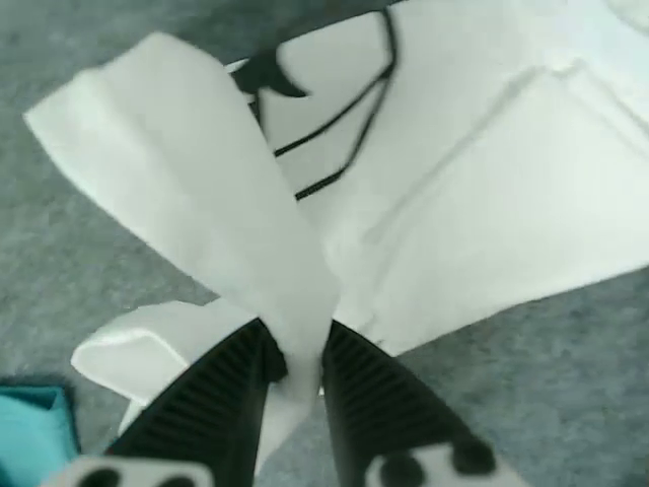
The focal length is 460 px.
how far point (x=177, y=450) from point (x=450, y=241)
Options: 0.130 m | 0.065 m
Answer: 0.130 m
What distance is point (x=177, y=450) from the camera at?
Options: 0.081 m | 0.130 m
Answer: 0.081 m
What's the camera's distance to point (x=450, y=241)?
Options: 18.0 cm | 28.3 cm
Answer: 18.0 cm
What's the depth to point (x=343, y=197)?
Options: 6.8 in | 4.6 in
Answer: 6.8 in
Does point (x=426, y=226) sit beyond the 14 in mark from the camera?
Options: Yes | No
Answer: No
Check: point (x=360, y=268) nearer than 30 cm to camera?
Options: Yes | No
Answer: Yes
